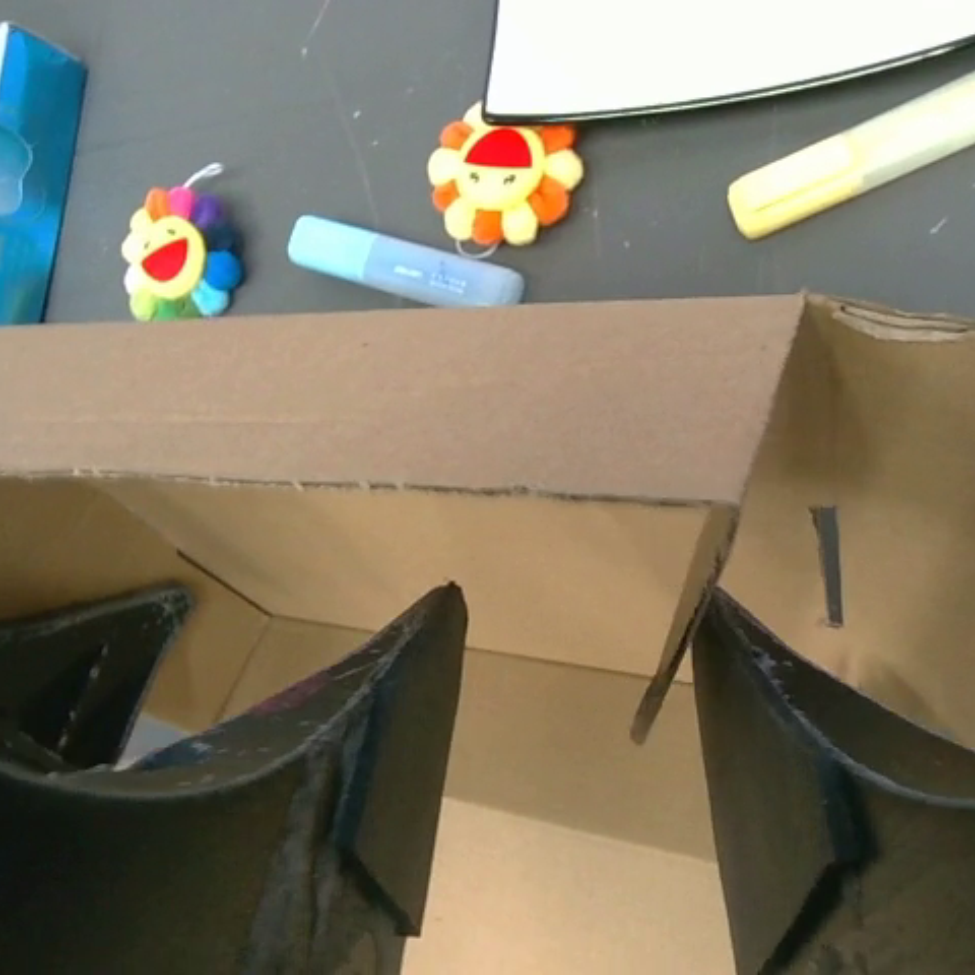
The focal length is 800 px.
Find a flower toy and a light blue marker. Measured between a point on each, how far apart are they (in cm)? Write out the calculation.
Flower toy: pixel (504, 181), depth ~ 32.4 cm
Light blue marker: pixel (427, 275), depth ~ 33.8 cm
Offset in the image plane ~ 4.9 cm
Depth offset = 33.8 - 32.4 = 1.4 cm
Total distance = sqrt(offset in the image plane**2 + depth offset**2) = sqrt(4.9**2 + 1.4**2) = 5.1 cm
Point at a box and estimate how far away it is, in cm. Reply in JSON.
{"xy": [17, 86], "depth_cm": 42.5}
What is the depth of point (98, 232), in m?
0.436
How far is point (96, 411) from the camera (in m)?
0.153
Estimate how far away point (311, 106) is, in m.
0.392
